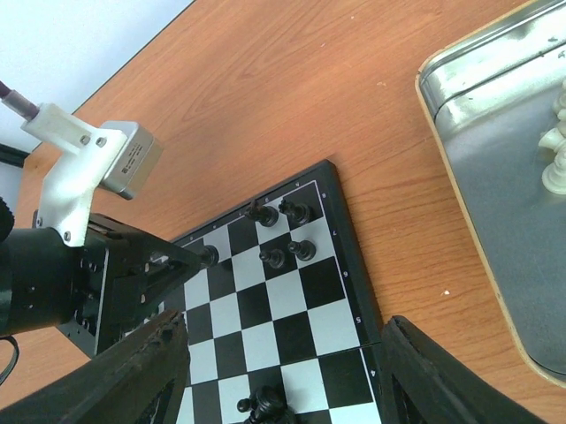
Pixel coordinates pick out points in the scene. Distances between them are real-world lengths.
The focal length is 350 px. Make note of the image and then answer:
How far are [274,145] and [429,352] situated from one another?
283 mm

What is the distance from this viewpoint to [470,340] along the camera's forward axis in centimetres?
20.4

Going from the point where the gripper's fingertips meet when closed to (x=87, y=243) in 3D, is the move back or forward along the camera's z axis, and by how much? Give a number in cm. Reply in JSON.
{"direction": "forward", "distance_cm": 9.4}

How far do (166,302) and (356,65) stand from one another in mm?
286

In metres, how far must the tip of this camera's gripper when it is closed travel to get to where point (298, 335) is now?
0.165

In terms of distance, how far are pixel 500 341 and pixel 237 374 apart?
0.605 ft

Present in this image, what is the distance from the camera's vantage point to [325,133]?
0.305 meters

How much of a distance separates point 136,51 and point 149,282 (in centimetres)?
52.4

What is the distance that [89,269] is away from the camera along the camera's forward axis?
0.617 feet

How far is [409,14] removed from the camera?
0.946 ft

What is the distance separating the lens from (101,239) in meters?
0.183

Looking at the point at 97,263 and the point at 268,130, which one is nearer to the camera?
the point at 97,263

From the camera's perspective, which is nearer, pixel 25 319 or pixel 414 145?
pixel 25 319

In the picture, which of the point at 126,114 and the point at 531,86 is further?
the point at 126,114

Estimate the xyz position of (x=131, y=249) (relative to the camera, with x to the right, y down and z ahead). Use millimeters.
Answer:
(-85, 22, 193)

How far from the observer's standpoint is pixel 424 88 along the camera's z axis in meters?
0.212

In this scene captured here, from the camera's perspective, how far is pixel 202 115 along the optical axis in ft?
1.366

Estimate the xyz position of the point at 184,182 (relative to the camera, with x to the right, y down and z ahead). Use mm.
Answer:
(-114, -32, 402)

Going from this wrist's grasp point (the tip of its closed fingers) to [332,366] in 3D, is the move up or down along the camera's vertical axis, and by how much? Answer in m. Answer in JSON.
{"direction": "down", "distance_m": 0.071}

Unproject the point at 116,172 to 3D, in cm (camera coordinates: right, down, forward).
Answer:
(-9.4, -2.1, 19.5)

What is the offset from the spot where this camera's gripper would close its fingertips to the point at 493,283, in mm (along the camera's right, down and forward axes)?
(95, 1, 62)

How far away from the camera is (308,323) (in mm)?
248

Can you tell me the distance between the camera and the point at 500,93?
0.227 metres

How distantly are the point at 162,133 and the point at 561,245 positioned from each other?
1.413ft

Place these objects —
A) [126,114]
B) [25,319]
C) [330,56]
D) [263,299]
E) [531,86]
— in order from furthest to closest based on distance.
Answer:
[126,114]
[330,56]
[263,299]
[531,86]
[25,319]

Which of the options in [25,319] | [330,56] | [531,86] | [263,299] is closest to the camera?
[25,319]

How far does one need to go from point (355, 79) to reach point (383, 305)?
19.1 centimetres
